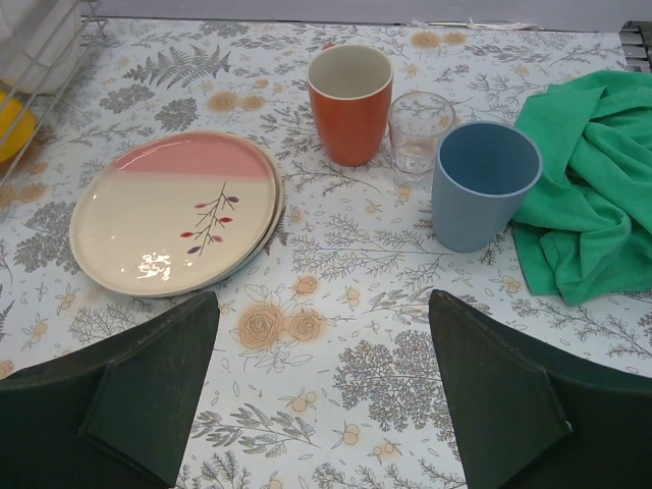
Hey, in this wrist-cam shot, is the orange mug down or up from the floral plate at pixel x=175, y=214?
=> up
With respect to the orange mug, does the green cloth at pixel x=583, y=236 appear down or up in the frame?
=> down
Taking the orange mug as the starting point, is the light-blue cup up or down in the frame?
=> down
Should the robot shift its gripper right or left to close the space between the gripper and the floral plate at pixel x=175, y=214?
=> left
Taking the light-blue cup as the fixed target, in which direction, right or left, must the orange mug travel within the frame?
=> right
